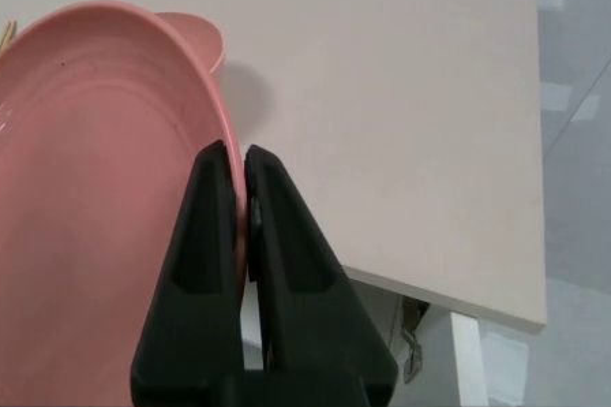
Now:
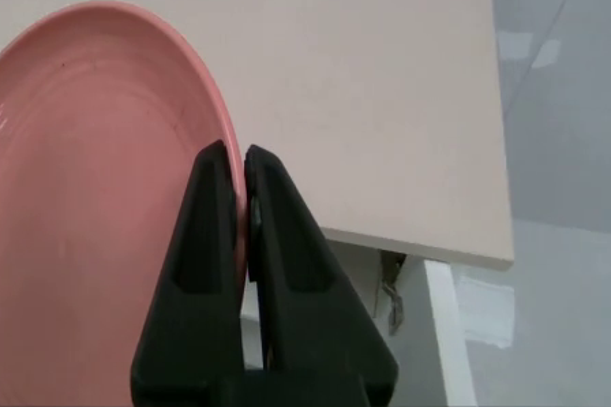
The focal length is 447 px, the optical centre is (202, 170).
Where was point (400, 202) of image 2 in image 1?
[430, 250]
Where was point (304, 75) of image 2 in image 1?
[342, 112]
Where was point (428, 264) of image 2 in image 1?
[455, 317]
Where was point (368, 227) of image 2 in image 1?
[396, 272]
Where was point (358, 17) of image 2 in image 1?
[400, 58]
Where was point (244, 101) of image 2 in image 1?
[280, 131]
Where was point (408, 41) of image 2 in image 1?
[449, 88]
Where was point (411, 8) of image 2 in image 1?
[454, 55]
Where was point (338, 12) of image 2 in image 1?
[381, 52]
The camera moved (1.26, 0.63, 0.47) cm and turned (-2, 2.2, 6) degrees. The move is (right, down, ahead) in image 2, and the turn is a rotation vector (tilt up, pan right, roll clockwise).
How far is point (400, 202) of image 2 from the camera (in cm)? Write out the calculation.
In image 1: (430, 250)
Lens distortion: small
Corrected for the turn = (430, 250) rotated by (2, -2.2, -6) degrees = (414, 210)
Shift in x = 414 - 400 = 14 px
Pixels from centre = 414 - 202 = 212 px
Depth = (focal length × move right - pixels from centre × move ahead) / shift = (447 × 1.26 - 212 × 0.47) / 14 = (563.22 - 99.64) / 14 = 463.58 / 14 = 33.1 cm
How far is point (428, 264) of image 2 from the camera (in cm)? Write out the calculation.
In image 1: (455, 317)
Lens distortion: small
Corrected for the turn = (455, 317) rotated by (2, -2.2, -6) degrees = (443, 272)
Shift in x = 443 - 428 = 15 px
Pixels from centre = 443 - 202 = 241 px
Depth = (focal length × move right - pixels from centre × move ahead) / shift = (447 × 1.26 - 241 × 0.47) / 15 = (563.22 - 113.27) / 15 = 449.95 / 15 = 30.0 cm
